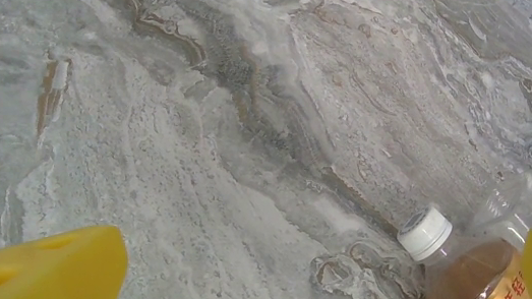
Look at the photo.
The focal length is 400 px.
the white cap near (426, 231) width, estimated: 2.8 centimeters
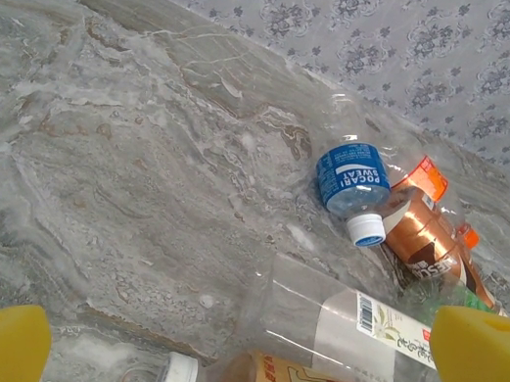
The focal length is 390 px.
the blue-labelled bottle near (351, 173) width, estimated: 6.1 centimeters
